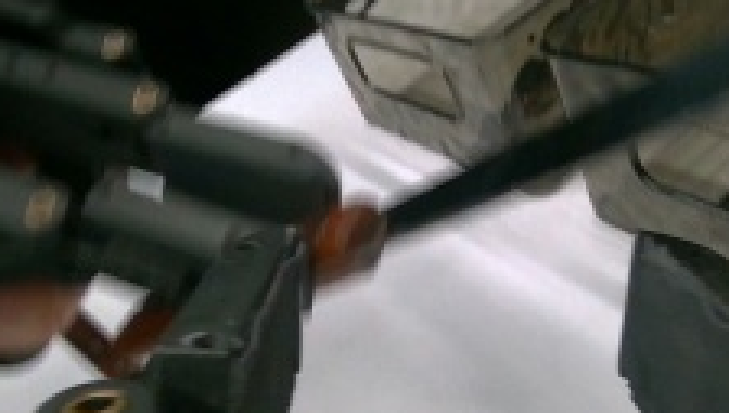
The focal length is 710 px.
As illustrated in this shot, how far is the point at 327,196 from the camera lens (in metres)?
0.140

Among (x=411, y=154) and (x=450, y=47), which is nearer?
(x=450, y=47)

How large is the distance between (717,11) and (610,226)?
0.320 ft

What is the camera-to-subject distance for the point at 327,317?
11.71 inches

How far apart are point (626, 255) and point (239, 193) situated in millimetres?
160

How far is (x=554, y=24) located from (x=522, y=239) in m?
0.084

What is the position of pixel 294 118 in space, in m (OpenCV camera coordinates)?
(-0.044, -0.056, 0.457)

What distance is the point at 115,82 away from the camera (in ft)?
0.519

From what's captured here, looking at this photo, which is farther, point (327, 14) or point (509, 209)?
point (327, 14)

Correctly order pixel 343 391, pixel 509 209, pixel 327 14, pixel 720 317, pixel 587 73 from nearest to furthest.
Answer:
1. pixel 720 317
2. pixel 587 73
3. pixel 343 391
4. pixel 509 209
5. pixel 327 14

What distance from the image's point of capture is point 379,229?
0.423 ft

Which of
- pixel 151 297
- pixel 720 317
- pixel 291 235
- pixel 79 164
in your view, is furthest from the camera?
pixel 79 164

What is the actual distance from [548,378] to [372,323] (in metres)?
0.081

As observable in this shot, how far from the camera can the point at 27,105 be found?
0.161m

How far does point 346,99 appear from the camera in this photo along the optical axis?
447mm

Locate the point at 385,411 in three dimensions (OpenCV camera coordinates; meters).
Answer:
(0.008, 0.072, 0.246)

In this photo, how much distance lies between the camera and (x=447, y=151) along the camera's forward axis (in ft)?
1.122

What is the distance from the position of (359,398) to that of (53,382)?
0.176 metres

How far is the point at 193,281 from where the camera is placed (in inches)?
5.21

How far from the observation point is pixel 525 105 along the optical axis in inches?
10.73

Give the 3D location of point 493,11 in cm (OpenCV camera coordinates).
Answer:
(7.9, -11.9, 43.4)

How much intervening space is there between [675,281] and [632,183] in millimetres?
165

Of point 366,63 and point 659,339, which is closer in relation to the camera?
point 659,339
